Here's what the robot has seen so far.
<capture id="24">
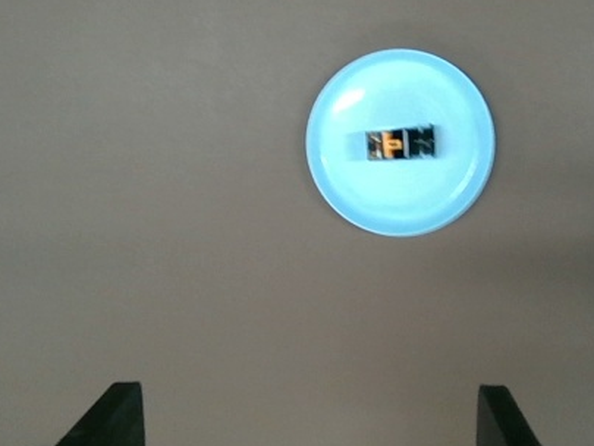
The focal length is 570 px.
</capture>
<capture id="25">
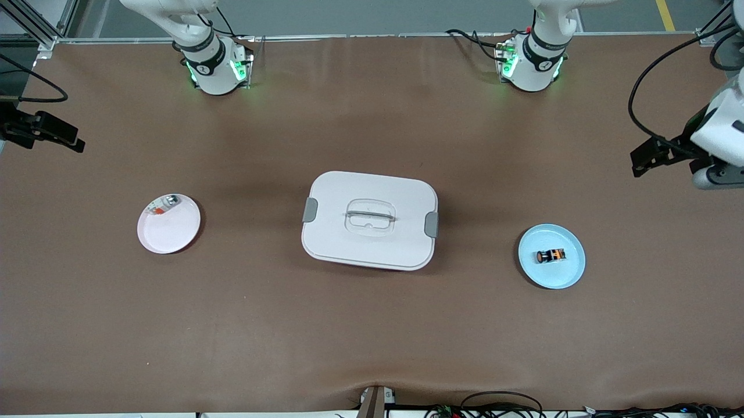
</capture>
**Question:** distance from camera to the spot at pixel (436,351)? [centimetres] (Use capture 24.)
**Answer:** 60.7

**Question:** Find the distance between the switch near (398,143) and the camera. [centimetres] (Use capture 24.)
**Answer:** 54.0

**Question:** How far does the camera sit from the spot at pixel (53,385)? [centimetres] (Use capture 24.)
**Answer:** 70.4

